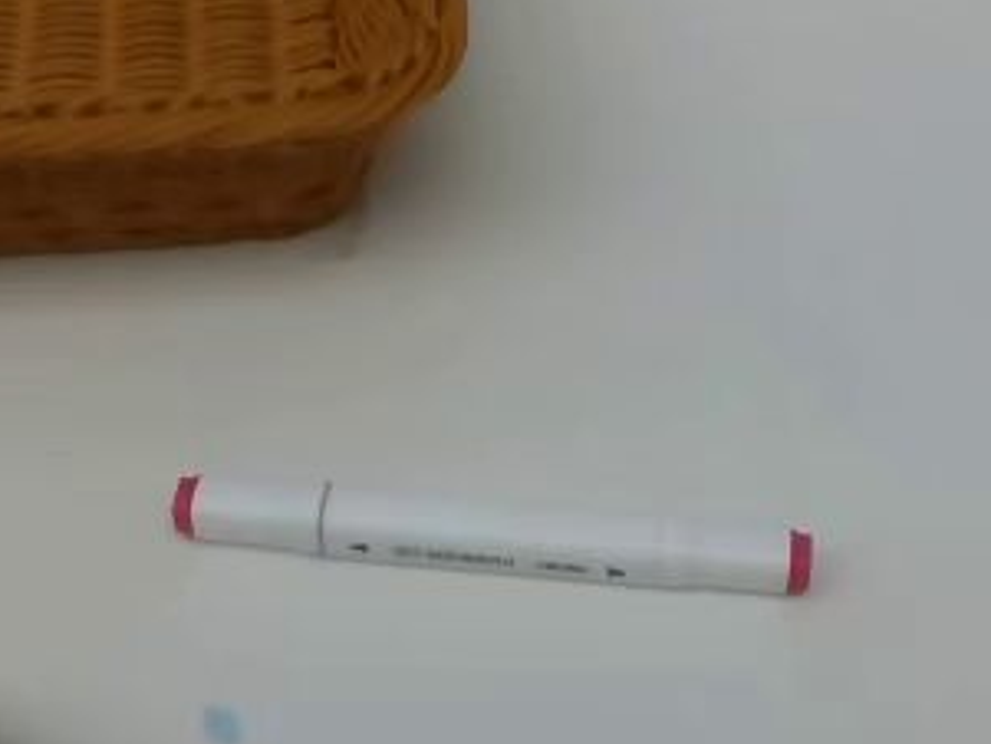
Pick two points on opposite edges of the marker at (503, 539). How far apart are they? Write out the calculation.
Real span: about 15.5 cm
Opposite edges: (169, 507), (815, 570)
Span in pixels = sqrt((815 - 169)^2 + (570 - 507)^2) = 649 px
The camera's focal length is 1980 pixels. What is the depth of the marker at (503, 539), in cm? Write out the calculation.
Distance = focal length * real span / span in pixels = 1980 * 15.5 / 649 = 47.3 cm
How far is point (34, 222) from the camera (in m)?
0.53
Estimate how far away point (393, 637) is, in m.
0.46
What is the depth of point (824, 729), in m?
0.45
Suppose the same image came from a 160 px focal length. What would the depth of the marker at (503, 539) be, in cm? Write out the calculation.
Distance = focal length * real span / span in pixels = 160 * 15.5 / 649 = 3.8 cm
